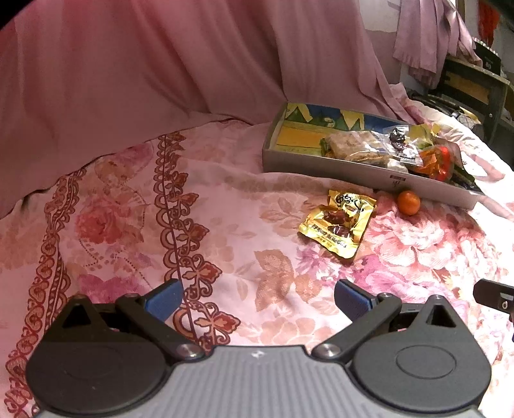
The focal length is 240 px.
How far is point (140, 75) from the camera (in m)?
0.419
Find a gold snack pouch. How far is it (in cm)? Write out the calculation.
Pixel: (338, 225)
Edges: (313, 209), (364, 230)
Size in pixels = sqrt((364 - 313)^2 + (230 - 209)^2) = 55 px
Real size ≈ 6.3 cm
Distance = focal length * real size / size in pixels = 240 * 6.3 / 55 = 27.5 cm
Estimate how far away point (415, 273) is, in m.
0.211
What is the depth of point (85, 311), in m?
0.069
